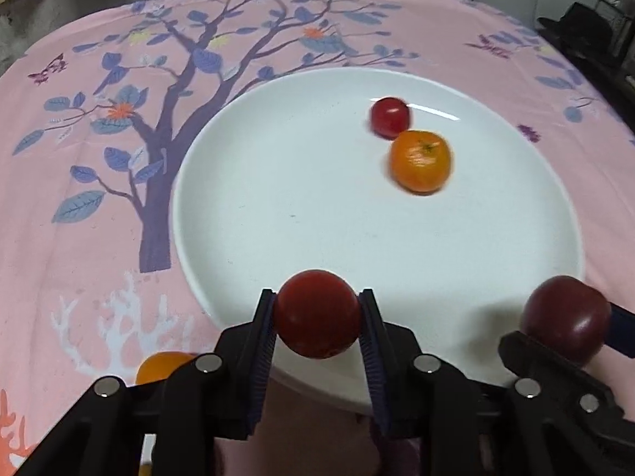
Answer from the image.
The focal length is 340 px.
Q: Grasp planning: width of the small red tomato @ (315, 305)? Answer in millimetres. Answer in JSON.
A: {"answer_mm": 29}
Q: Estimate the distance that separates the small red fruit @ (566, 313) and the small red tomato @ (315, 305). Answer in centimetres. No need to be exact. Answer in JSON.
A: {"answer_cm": 9}
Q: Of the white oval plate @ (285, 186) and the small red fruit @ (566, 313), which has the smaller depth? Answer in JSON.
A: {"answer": "small red fruit"}
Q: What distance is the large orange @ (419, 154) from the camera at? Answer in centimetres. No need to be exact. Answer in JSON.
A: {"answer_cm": 20}
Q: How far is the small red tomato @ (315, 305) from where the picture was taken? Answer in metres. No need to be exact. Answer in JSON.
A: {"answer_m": 0.11}
